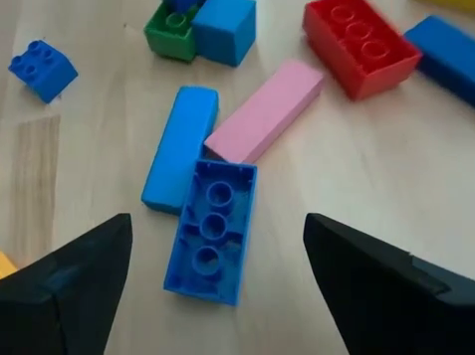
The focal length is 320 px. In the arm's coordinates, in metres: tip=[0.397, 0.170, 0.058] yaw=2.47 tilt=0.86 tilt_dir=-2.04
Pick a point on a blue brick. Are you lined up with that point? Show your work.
Blue brick: at (203, 276)
Going straight down, the gripper lands at: (234, 257)
Offset right in the image ≈ -0.013 m
Offset up in the image ≈ -0.009 m
Image right, in the arm's axes = (cos(yaw), sin(yaw)) = (cos(2.47), sin(2.47)) = (-0.783, 0.622)
Image up, in the arm's axes = (-sin(yaw), cos(yaw)) = (-0.622, -0.783)
Move = offset right · image right + offset up · image up = -0.013 · (-0.783, 0.622) + (-0.009) · (-0.622, -0.783) = (0.016, -0.001) m
Goal = tip + move = (0.397, 0.170) + (0.016, -0.001) = (0.413, 0.169) m
Length of the move = √(0.016² + (-0.001)²) = 0.016 m
Lined up (within 0.02 m)? 0.016 < 0.02, so yes
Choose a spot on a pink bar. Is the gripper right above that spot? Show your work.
Pink bar: at (247, 132)
Going straight down, the gripper lands at: (234, 257)
Offset right in the image ≈ 0.011 m
Offset up in the image ≈ 0.066 m
Image right, in the arm's axes = (cos(yaw), sin(yaw)) = (cos(2.47), sin(2.47)) = (-0.783, 0.622)
Image up, in the arm's axes = (-sin(yaw), cos(yaw)) = (-0.622, -0.783)
Move = offset right · image right + offset up · image up = 0.011 · (-0.783, 0.622) + 0.066 · (-0.622, -0.783) = (-0.050, -0.045) m
Goal = tip + move = (0.397, 0.170) + (-0.050, -0.045) = (0.347, 0.125) m
Length of the move = √((-0.050)² + (-0.045)²) = 0.067 m
Lined up (within 0.02 m)? 0.067 ≥ 0.02, so no
